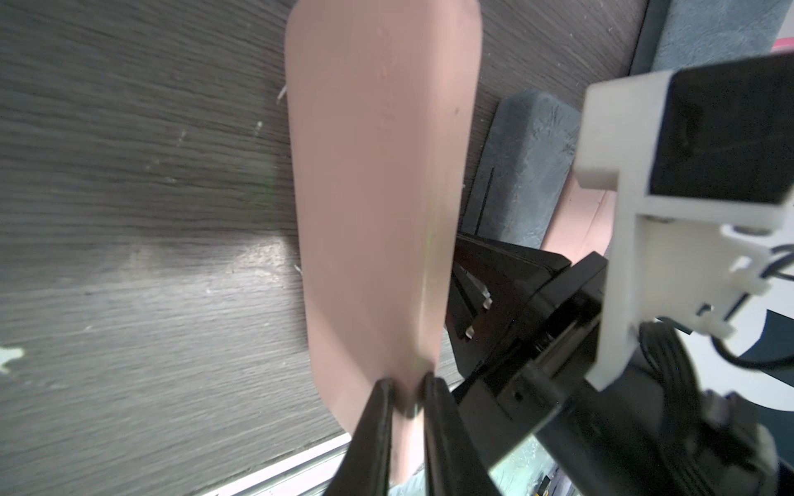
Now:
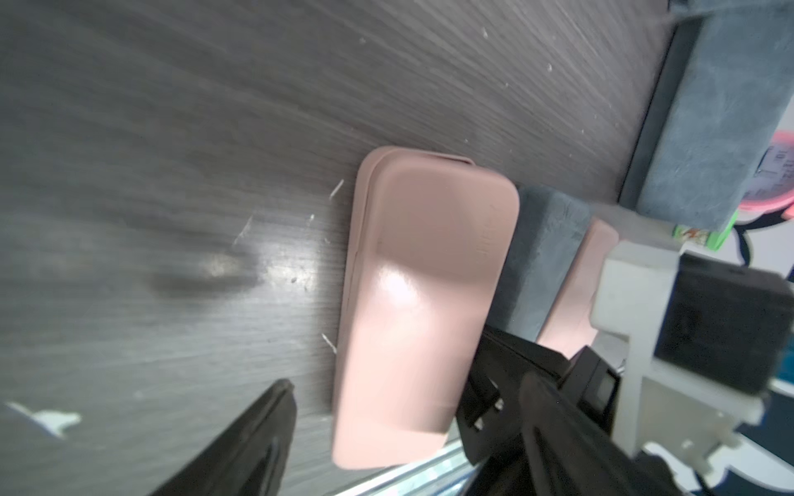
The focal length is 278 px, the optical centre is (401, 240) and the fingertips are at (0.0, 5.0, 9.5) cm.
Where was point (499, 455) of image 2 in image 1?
[488, 358]
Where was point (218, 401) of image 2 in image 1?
[187, 338]
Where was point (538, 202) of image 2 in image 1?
[522, 107]
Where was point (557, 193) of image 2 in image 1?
[542, 93]
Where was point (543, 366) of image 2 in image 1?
[536, 262]
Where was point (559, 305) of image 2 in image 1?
[558, 222]
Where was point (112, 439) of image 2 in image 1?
[71, 377]
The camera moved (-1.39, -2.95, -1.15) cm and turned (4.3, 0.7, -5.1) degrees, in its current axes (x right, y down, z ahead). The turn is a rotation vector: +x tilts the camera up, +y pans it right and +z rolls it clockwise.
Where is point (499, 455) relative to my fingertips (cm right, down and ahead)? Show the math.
Match in image 1: (488, 358)
Lens distortion: small, but non-square pixels can throw off triangulation
Depth ≈ 12.8 cm
Right of the camera ≈ 4.5 cm
Down from the camera ≈ 9.3 cm
From the fingertips = (right, down, depth) - fingertips = (4.5, 9.3, 12.8) - (0.0, 5.0, 9.5) = (4.5, 4.3, 3.3) cm
Would the fingertips close on that exact spot? no
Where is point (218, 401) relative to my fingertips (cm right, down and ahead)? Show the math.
Match in image 1: (187, 338)
Lens distortion: small
With the camera's turn undone = (187, 338) rotated by (-4.3, -0.7, 5.1) degrees = (166, 343)
Disparity in y = 343 - 401 = -58 px
Pixels from centre = 343 - 240 = 103 px
Depth = (focal length · move down - pixels from centre · move ahead) / disparity = (278 · (-2.95) - 103 · (-1.15)) / (-58) = (-820.1 - (-118.45)) / (-58) = -701.65 / (-58) = 12.1 cm
Right of the camera ≈ -8.0 cm
Down from the camera ≈ 6.6 cm
From the fingertips = (right, down, depth) - fingertips = (-8.0, 6.6, 12.1) - (0.0, 5.0, 9.5) = (-8.0, 1.6, 2.6) cm
Would the fingertips close on that exact spot? no
